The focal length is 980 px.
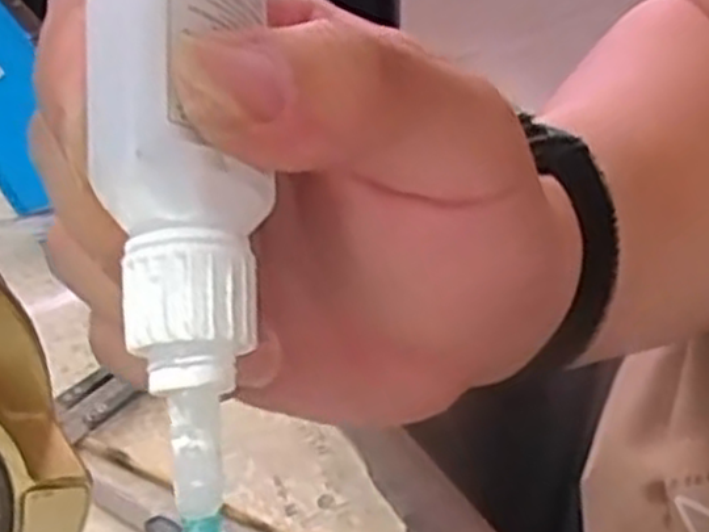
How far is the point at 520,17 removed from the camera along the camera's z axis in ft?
6.439

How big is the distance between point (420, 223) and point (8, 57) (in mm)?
424

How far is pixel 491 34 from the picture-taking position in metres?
1.912

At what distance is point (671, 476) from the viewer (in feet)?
1.247

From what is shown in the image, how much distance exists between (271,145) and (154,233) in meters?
0.023

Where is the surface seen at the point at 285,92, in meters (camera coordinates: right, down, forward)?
(-0.011, -0.027, 0.154)

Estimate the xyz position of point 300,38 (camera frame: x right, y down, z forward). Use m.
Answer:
(-0.009, -0.036, 0.159)

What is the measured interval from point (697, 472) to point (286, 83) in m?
0.273

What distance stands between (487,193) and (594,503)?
264 mm

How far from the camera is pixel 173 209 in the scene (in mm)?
153

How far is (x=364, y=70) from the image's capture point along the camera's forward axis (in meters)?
0.159

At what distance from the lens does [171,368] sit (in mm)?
152

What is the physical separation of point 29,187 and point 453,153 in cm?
32.9

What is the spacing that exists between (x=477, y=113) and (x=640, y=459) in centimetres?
26.3

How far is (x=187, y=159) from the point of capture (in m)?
0.153

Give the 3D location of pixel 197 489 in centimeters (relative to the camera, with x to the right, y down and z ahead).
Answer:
(-2.5, 3.5, 15.0)

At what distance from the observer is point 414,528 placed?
0.335 m

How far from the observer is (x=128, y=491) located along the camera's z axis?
0.341m
